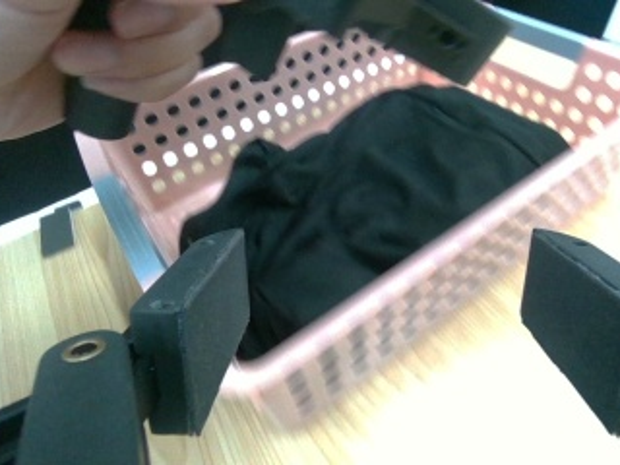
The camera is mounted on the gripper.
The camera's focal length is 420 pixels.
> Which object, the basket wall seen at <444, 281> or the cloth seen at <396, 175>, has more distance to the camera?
The cloth.
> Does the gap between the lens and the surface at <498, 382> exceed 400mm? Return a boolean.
False
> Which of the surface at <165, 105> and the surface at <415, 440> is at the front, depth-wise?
The surface at <415, 440>.
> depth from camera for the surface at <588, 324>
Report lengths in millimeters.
Approximately 73mm.
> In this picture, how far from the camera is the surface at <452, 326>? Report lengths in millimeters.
Approximately 225mm.
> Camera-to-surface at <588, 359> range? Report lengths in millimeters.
Approximately 73mm.
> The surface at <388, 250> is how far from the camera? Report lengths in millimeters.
Approximately 241mm.
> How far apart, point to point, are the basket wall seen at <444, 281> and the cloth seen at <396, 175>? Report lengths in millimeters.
Approximately 97mm.
